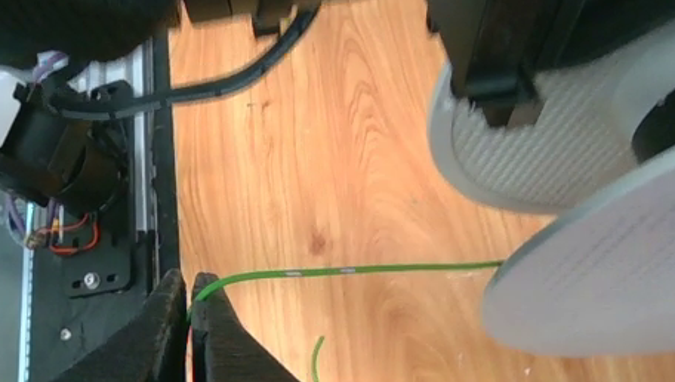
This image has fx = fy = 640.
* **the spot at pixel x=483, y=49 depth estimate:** 13.2cm
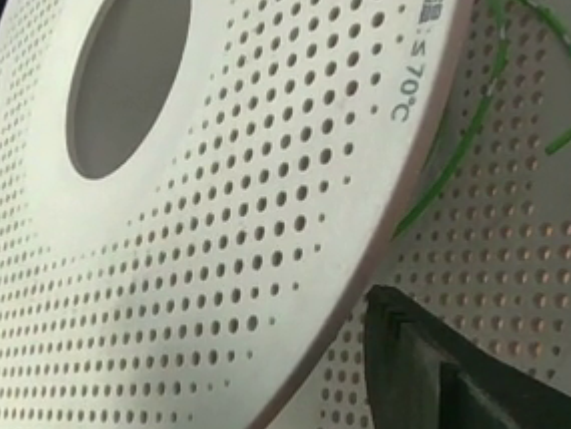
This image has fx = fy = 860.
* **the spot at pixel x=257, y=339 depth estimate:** 12.8cm
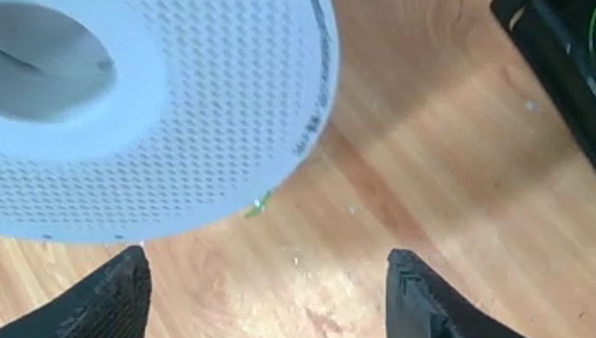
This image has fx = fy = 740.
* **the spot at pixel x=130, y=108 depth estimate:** 25.1cm
